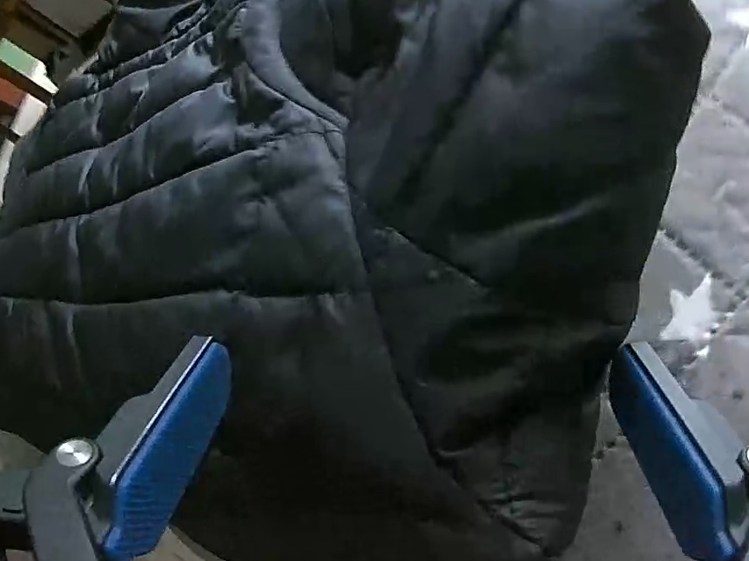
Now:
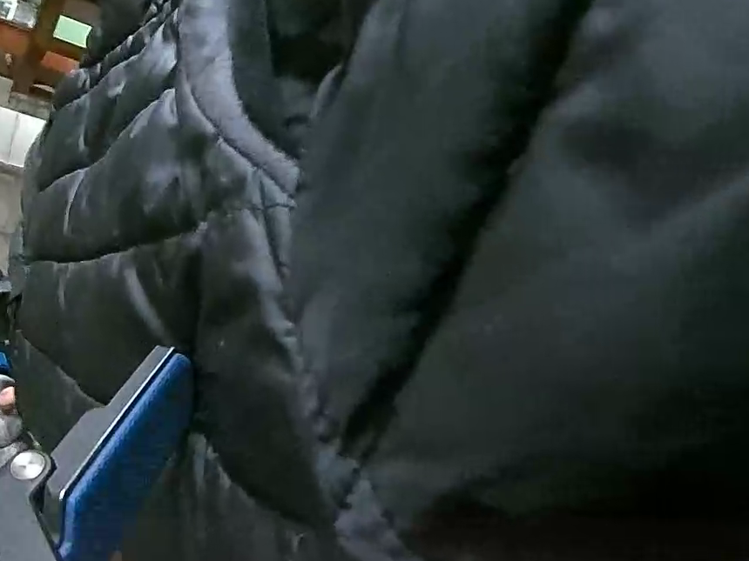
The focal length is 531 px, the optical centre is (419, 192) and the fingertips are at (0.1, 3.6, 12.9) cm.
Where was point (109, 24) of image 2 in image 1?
[126, 40]
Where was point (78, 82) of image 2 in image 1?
[86, 84]
